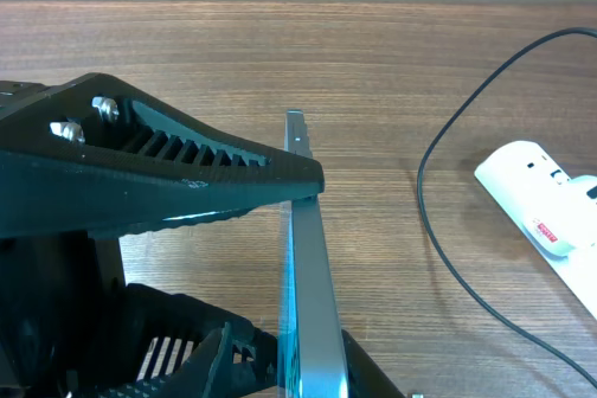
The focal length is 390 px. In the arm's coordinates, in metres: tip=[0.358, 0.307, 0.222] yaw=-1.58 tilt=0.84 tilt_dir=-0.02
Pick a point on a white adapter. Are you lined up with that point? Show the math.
White adapter: pixel (566, 223)
Spot straight below the gripper: (279, 347)
Offset right in the picture ≈ 0.227 m
Offset up in the picture ≈ 0.104 m
Picture right, in the arm's axes = (cos(yaw), sin(yaw)) = (cos(-1.58), sin(-1.58)) = (-0.009, -1.000)
Picture up, in the arm's axes = (-sin(yaw), cos(yaw)) = (1.000, -0.009)
Move = offset right × picture right + offset up × picture up = 0.227 × (-0.009, -1.000) + 0.104 × (1.000, -0.009) = (0.102, -0.228) m
Goal = tip + move = (0.358, 0.307) + (0.102, -0.228) = (0.460, 0.079) m
Distance to move = √(0.102² + (-0.228)²) = 0.250 m
Lined up (within 0.02 m)? 0.250 ≥ 0.02, so no
